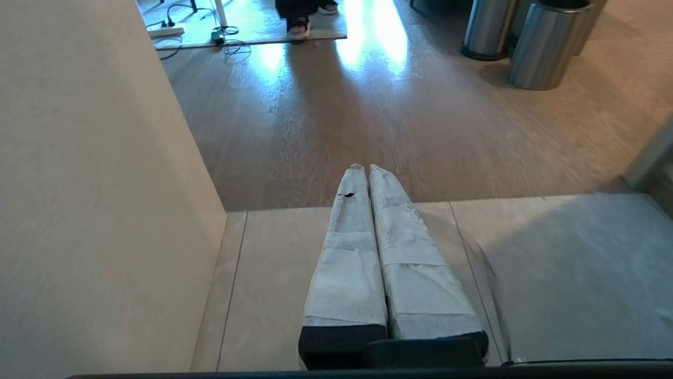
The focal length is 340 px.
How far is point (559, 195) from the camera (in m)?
1.025
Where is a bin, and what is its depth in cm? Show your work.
Pixel: (550, 37)
Edges: (521, 32), (575, 51)
Size in the image = √((575 - 521)² + (51 - 32)²) = 57 px
Physical size ≈ 22.2 cm
Depth = focal length × physical size / size in the image = 340 × 22.2 / 57 = 132.4 cm
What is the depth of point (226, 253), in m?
0.933
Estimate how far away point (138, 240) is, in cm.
56.9
